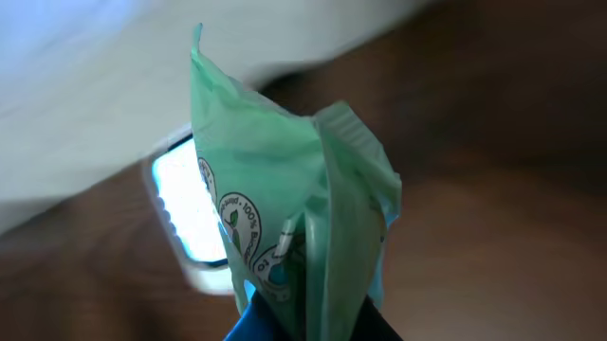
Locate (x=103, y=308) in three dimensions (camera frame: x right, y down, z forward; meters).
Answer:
(-0.229, 0.162, 0.355)

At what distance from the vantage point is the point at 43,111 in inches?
9.89

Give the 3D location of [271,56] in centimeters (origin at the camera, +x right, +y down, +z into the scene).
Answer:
(-2.3, -8.8, 23.9)

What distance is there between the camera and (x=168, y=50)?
215 mm

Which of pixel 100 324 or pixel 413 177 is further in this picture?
pixel 100 324

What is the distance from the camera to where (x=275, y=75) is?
0.26m

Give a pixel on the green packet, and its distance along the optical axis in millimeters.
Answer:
(284, 218), 77 millimeters

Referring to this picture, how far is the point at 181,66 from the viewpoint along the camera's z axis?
233mm

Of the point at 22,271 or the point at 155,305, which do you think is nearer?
the point at 155,305

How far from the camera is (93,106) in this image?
0.848ft

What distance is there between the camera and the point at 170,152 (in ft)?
0.65

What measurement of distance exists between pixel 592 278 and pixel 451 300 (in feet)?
0.22

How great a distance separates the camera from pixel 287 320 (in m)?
0.07

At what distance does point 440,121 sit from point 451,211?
0.06m

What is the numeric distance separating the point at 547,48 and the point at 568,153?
6.3 cm

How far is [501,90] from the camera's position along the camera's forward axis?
0.18 m

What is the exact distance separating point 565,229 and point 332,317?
0.16 meters

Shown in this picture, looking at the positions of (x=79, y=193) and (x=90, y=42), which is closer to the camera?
(x=90, y=42)
